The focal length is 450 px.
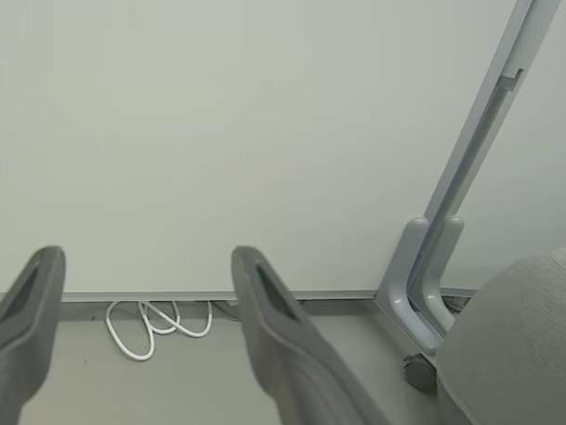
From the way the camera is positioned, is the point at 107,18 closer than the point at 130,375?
Yes

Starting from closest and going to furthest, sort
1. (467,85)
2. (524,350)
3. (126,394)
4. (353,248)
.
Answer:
(524,350) → (126,394) → (467,85) → (353,248)

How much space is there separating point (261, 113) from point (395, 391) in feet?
1.707

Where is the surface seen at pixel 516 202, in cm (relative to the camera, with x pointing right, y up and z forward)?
(41.6, 1.7, 95.7)

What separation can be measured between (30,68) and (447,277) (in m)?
0.855

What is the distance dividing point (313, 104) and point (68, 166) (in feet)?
1.190

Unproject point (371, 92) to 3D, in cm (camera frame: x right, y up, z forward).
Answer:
(12.3, 17.4, 71.8)

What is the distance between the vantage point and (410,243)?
899 mm

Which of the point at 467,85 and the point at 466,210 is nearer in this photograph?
the point at 467,85

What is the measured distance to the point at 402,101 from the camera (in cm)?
74.5

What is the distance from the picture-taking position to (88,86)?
21.81 inches

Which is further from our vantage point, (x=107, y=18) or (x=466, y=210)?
(x=466, y=210)

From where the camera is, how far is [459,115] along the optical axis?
2.617 feet

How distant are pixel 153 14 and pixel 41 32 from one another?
140 millimetres

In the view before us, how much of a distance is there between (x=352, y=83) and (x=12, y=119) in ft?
1.562

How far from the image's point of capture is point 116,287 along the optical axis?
722 millimetres

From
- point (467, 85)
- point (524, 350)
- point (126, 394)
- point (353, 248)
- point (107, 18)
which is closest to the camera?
point (107, 18)

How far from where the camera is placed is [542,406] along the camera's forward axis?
1.837 ft

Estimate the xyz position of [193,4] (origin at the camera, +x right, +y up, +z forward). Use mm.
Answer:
(-110, 260, 560)

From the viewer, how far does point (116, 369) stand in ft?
2.255

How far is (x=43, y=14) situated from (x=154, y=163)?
9.51 inches

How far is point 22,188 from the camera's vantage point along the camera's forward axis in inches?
22.89

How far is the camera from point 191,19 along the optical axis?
1.863 feet
